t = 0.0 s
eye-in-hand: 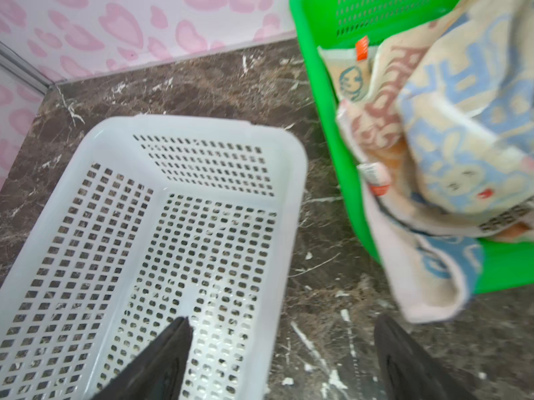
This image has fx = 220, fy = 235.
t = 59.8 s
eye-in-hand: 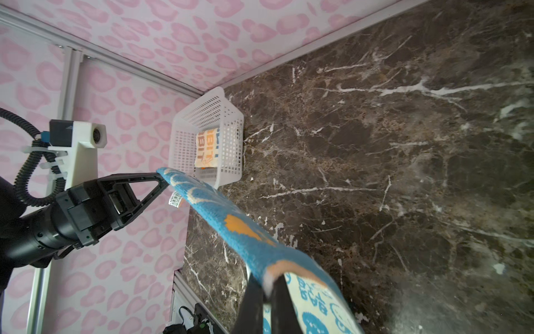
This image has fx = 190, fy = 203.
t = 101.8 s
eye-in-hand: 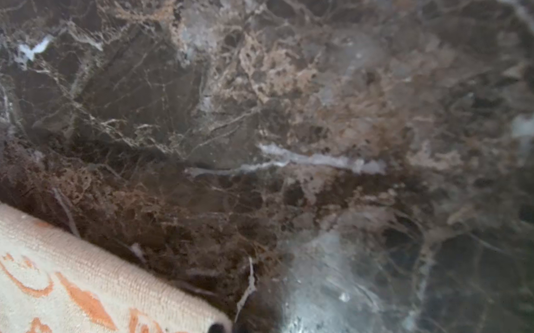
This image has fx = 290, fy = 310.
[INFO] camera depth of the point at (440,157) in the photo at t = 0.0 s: 17.4 cm
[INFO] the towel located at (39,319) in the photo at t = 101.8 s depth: 17.0 cm
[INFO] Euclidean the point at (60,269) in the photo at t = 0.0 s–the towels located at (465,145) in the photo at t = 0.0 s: 40.2 cm
